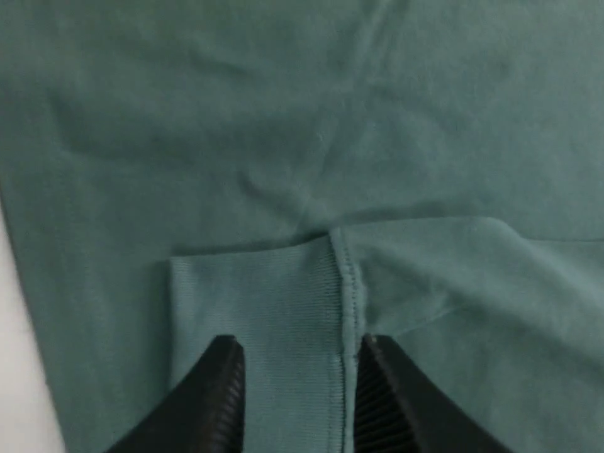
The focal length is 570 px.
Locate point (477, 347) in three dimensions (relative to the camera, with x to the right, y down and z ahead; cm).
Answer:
(5.8, 4.0, 19.0)

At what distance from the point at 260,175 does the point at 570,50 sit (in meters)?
0.116

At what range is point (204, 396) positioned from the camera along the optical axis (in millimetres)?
88

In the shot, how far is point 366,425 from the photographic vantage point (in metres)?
0.103

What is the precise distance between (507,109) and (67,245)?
0.161 metres

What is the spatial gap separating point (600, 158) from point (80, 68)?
18.7cm

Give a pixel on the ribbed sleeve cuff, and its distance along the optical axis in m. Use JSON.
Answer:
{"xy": [260, 295], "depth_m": 0.195}

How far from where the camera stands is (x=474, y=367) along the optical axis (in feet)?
0.623

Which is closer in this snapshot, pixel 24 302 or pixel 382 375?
pixel 382 375

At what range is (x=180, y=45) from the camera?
209mm

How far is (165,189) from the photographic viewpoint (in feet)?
0.662

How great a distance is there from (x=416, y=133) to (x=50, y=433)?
16.1 cm

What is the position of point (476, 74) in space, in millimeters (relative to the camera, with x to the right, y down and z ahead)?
(61, -53, 201)

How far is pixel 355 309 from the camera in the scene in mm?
187

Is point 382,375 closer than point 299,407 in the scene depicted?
Yes

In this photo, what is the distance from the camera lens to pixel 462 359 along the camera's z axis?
191 mm

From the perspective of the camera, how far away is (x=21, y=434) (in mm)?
190
